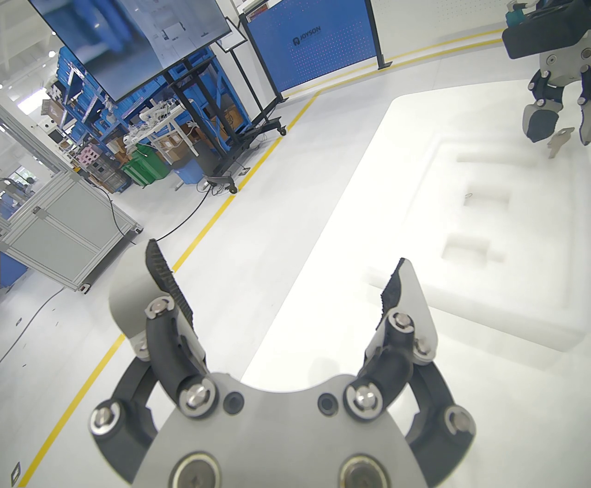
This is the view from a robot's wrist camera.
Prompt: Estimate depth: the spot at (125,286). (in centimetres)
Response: Somewhere near 8.6 cm.

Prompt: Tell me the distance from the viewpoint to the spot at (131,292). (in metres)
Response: Roughly 0.085 m from the viewpoint.

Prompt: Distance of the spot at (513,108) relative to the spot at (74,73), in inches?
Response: 196.8 in

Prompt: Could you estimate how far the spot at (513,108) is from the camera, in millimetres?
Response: Roughly 389 mm from the viewpoint.

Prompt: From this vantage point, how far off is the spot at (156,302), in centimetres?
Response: Around 8.5 cm.

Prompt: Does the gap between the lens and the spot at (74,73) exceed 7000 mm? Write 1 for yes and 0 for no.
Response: 0

